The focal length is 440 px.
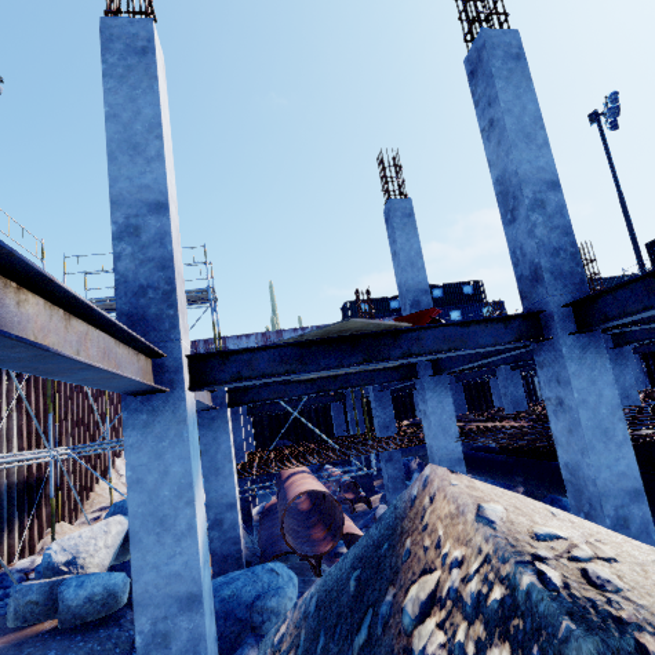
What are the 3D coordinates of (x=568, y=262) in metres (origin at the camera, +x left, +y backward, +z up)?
(-3.14, -5.53, 0.84)

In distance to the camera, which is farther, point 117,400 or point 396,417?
point 396,417

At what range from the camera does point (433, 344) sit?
536 cm

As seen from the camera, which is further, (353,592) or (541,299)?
(541,299)

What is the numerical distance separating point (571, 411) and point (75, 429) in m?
16.5

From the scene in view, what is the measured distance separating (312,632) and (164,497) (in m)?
2.43

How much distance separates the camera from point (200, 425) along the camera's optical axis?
30.6 ft

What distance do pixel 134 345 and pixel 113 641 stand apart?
17.3 ft

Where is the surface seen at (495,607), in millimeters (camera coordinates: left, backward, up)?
(-592, -1515, -978)

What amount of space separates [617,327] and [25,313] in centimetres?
643

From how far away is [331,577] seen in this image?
2.55 m

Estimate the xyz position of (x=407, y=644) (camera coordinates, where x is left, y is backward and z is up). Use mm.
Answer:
(-339, -1831, -1321)

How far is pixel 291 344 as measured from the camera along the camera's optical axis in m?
5.02

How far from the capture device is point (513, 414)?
15.1 meters

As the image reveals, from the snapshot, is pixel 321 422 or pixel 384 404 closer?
pixel 384 404

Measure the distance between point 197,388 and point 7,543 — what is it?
10935 mm

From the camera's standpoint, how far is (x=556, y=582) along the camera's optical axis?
144cm

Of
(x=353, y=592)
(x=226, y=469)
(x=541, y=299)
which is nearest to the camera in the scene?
(x=353, y=592)

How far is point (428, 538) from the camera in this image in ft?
6.60

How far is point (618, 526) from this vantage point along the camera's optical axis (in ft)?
16.0

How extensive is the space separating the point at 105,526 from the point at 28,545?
19.4ft

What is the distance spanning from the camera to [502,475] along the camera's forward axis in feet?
35.9

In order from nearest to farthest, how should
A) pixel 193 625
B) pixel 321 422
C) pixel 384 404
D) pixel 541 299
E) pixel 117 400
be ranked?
pixel 193 625, pixel 541 299, pixel 384 404, pixel 117 400, pixel 321 422
